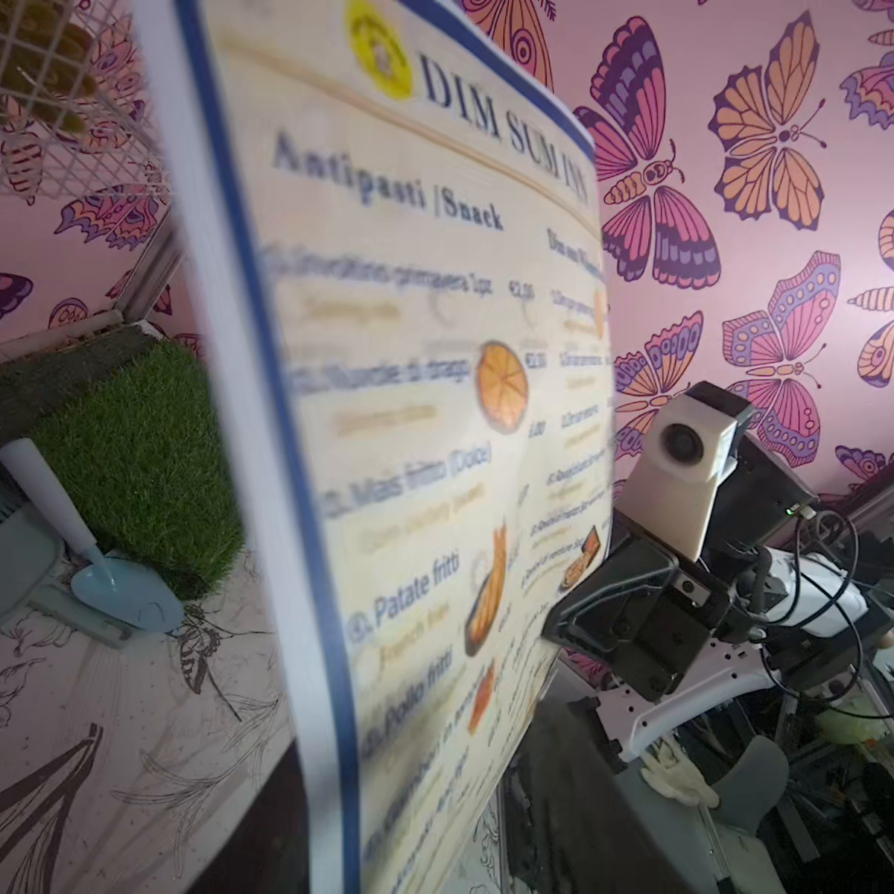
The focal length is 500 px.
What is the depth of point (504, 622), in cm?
13.2
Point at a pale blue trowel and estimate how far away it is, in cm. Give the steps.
Position in the image: (113, 585)
Edges: (2, 464), (160, 632)
Span in the image = sqrt((160 - 2)^2 + (632 - 464)^2) = 231 px
Real span ≈ 18.5 cm
Depth = focal length * real span / span in the image = 500 * 18.5 / 231 = 40.0 cm
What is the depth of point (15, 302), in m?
0.528
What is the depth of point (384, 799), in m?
0.086
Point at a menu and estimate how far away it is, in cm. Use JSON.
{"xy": [387, 203], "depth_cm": 7.2}
